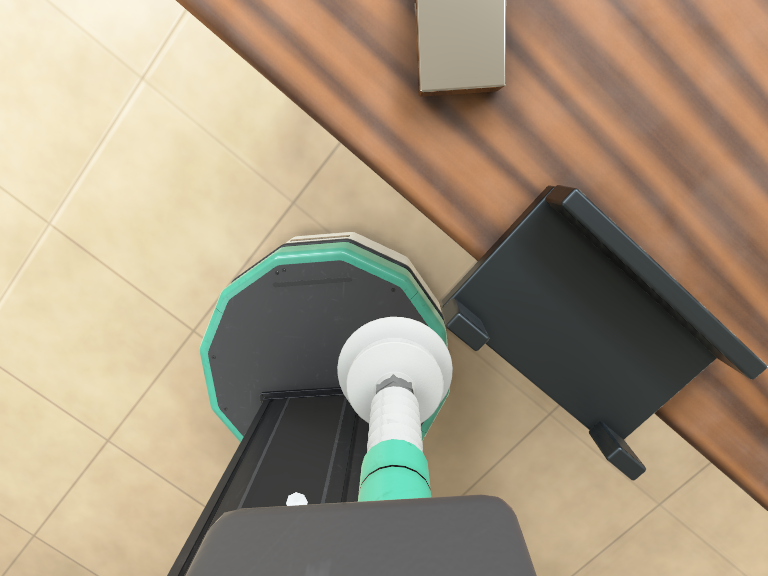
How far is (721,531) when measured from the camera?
142.1 cm

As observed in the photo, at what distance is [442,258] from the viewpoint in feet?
4.027

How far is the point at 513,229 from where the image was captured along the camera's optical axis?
40.8 centimetres

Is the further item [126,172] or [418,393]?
[126,172]

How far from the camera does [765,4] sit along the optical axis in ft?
1.224

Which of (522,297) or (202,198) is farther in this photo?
(202,198)

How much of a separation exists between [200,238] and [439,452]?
0.882 metres

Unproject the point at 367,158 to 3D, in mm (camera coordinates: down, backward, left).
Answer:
(-112, -415, 14)

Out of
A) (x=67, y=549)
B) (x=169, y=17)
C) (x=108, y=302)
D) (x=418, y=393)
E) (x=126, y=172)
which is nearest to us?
(x=418, y=393)

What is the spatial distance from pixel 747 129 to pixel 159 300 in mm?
1272

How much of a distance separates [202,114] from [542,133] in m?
0.982

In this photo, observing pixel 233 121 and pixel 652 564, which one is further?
pixel 652 564

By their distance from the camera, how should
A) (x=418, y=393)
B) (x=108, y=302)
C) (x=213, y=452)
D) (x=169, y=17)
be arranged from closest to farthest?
(x=418, y=393) < (x=169, y=17) < (x=108, y=302) < (x=213, y=452)

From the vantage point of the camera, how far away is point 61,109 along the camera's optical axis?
1.158 m

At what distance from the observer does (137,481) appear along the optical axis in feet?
4.713

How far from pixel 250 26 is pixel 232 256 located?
91.0 centimetres

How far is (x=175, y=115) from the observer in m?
1.154

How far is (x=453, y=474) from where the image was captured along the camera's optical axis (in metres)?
1.397

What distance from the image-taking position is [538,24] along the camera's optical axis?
382 mm

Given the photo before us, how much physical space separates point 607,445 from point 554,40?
0.343m

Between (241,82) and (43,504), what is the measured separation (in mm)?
1388

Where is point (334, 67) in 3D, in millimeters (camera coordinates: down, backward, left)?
(-181, -394, 41)

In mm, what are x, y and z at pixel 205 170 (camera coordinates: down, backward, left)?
(-290, -1187, 441)
